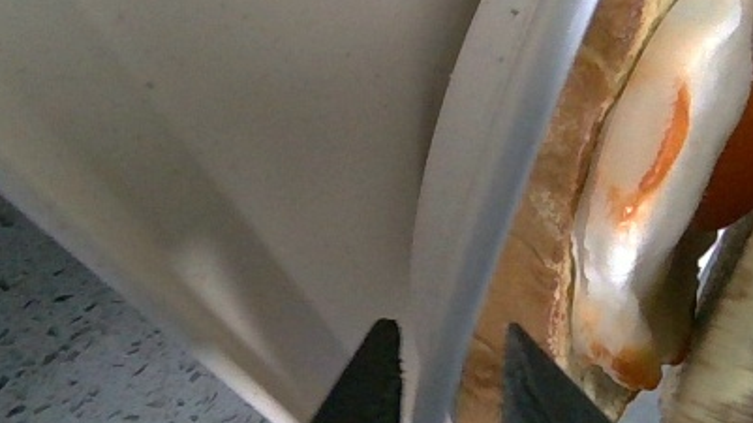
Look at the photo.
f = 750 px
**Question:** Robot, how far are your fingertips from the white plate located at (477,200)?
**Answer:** Distance is 2.8cm.

